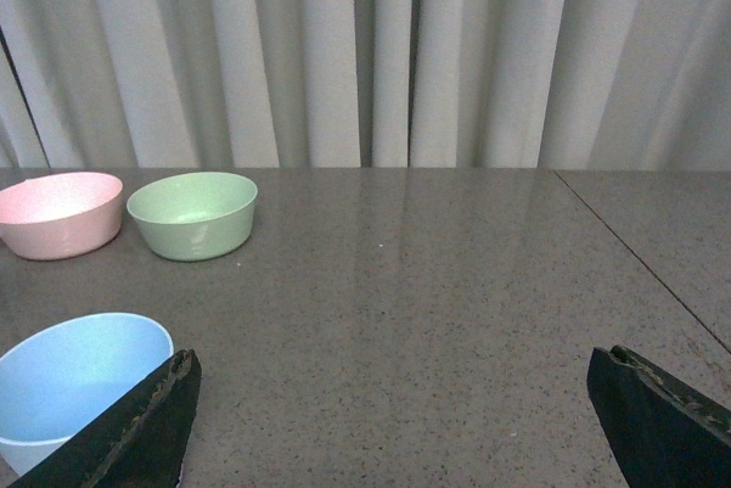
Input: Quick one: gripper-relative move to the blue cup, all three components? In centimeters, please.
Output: I'd say 14.8 centimetres left, 10.6 centimetres down and 10.0 centimetres forward.
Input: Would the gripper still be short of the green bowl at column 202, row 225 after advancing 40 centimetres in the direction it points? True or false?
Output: False.
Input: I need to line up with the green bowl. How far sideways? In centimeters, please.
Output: About 12.7 centimetres left.
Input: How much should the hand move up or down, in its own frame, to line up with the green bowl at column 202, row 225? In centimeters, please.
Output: For the arm to point straight at the green bowl at column 202, row 225, its up/down shift in the gripper's frame is 11.7 centimetres down.
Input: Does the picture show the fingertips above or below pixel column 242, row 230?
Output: In the picture, the fingertips are below pixel column 242, row 230.
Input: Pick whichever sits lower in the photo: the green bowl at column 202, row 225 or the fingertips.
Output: In the photo, the fingertips appear lower than the green bowl at column 202, row 225.
